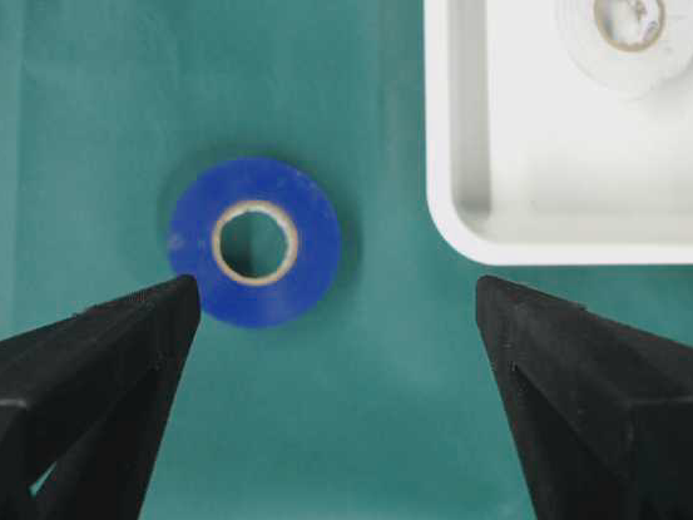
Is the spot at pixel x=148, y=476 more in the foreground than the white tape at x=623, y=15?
yes
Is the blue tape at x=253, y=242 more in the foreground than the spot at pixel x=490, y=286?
no
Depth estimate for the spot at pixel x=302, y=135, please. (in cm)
It's 37.4cm away.
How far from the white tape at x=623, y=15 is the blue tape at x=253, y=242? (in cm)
21.3cm or so.
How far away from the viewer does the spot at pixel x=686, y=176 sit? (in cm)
I'd estimate 40.6cm.
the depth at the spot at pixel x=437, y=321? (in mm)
Looks like 378mm.
